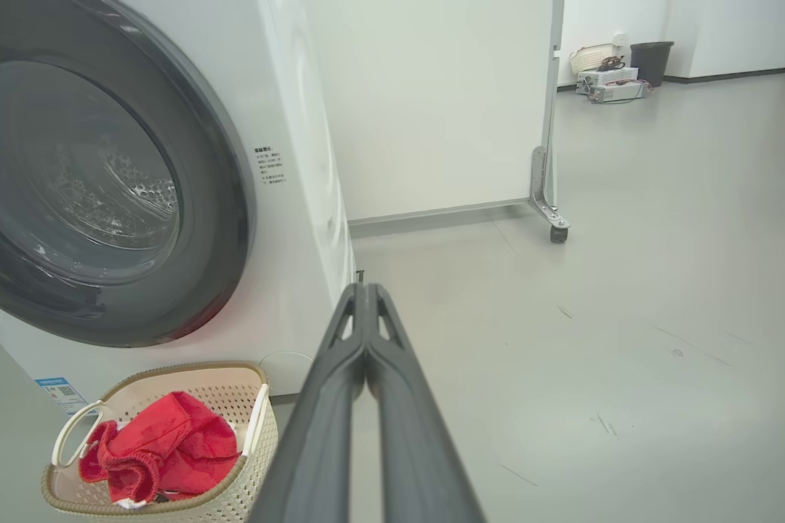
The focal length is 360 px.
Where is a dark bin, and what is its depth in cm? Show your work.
Pixel: (650, 53)
Opposite edges: (631, 54), (666, 65)
Size in pixels = √((666 - 631)² + (65 - 54)²) = 37 px
Physical size ≈ 23.5 cm
Distance = focal length × physical size / size in pixels = 360 × 23.5 / 37 = 228.6 cm
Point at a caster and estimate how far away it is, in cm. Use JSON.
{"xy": [560, 233], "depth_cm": 90.3}
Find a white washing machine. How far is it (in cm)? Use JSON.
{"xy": [110, 164], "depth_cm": 44.0}
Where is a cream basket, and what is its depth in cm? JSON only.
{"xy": [227, 386], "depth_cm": 55.3}
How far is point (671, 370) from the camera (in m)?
0.541
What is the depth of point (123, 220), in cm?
48.1
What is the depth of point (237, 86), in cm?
35.6
